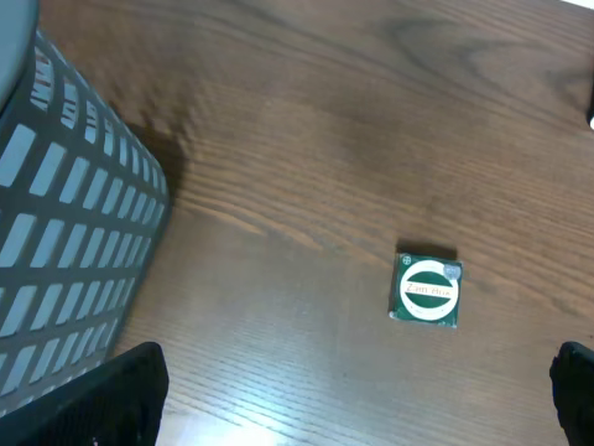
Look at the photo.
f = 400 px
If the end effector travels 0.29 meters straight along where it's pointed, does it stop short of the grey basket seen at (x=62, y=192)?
no

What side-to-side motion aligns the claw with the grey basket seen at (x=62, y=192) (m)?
0.151 meters to the left

